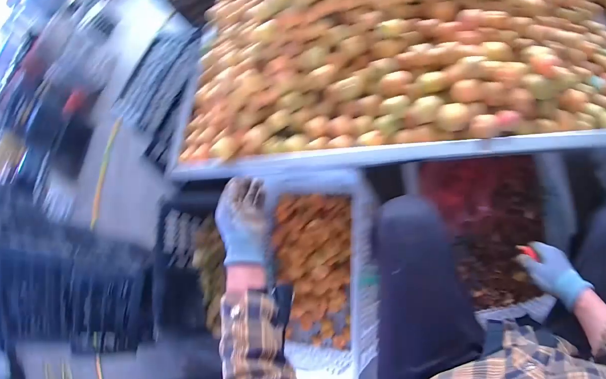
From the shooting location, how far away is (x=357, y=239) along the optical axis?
2.191ft

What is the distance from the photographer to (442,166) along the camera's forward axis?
713 millimetres

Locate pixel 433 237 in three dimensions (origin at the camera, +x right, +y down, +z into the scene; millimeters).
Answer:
(192, 75, 434)

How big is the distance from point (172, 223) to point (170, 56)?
0.528 m

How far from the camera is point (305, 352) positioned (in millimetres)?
845

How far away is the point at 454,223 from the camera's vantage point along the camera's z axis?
731mm

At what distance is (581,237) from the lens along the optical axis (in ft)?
1.232

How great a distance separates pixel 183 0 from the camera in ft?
3.267

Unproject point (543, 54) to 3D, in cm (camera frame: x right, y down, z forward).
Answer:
(40.2, -23.1, 37.5)

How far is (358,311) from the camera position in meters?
0.637

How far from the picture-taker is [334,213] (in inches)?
35.55

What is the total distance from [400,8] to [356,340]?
701 mm

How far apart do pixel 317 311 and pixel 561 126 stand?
2.661 ft

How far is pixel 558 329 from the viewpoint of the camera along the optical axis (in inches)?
13.23

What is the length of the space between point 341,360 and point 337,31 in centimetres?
80.7

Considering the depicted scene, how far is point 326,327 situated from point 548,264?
0.684 meters

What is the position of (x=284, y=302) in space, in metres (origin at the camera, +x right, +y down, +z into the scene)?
(-0.035, 0.176, 0.466)
